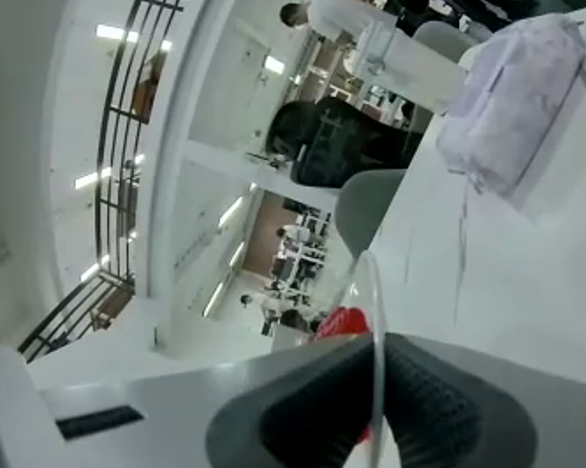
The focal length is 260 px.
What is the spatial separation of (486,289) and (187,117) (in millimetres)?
3203

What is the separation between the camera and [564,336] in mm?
104

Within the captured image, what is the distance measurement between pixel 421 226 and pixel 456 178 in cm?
9.1

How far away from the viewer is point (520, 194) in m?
0.173

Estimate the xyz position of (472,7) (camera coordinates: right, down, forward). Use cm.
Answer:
(108.3, -151.9, 111.0)

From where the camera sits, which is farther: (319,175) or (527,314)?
(319,175)

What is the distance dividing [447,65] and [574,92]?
8.12 inches

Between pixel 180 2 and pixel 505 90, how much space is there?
369.5cm

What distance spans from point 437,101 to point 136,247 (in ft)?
13.226

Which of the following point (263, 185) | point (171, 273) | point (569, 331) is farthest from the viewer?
point (171, 273)

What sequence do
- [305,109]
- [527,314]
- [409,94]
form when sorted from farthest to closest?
[305,109] → [409,94] → [527,314]

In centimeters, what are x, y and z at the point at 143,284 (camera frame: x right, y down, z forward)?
(-218.4, 73.6, 389.8)

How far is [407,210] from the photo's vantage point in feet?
1.396

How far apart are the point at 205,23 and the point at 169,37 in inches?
25.91

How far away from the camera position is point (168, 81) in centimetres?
257.1

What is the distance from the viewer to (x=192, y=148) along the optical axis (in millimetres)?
2944

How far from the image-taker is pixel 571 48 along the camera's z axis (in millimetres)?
104

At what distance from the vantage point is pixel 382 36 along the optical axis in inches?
10.98

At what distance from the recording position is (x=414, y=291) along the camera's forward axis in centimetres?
32.2

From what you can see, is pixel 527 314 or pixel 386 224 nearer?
pixel 527 314

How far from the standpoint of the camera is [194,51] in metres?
2.477

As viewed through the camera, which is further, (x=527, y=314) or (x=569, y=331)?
(x=527, y=314)

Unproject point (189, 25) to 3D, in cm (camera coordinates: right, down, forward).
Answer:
(-118.6, -201.2, 228.8)
